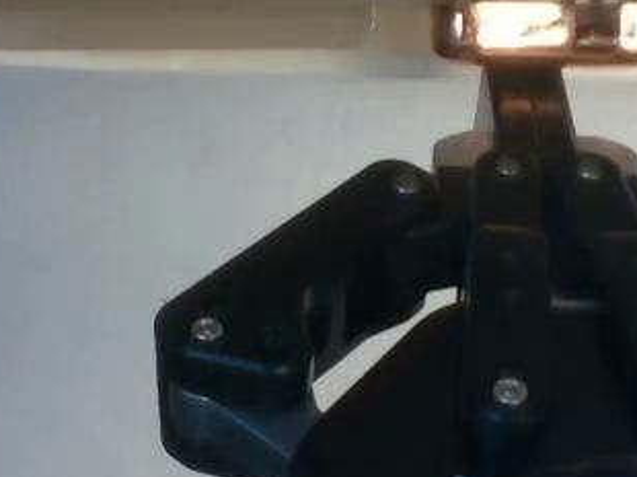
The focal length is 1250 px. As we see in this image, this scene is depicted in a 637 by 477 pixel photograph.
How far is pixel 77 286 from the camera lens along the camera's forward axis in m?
0.49

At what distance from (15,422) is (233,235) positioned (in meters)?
0.12

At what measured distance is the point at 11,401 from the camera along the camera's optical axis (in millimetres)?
511

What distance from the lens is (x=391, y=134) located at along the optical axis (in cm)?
46.7

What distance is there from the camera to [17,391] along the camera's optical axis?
510 mm

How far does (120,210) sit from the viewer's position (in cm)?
47.9

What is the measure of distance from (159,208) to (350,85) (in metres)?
0.09

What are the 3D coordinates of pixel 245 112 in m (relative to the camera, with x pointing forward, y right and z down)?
(0.465, -0.027, -0.047)

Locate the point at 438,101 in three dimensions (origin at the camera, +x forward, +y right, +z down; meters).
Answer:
(0.463, 0.044, -0.050)

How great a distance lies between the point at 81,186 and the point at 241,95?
0.07 meters

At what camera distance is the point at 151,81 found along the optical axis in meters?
0.46

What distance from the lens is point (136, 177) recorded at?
0.47m

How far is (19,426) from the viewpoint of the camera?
1.693 feet

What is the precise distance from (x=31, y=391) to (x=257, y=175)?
0.435ft

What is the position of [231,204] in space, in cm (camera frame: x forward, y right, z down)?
(47.8, -3.3, -1.3)

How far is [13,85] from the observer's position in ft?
1.51
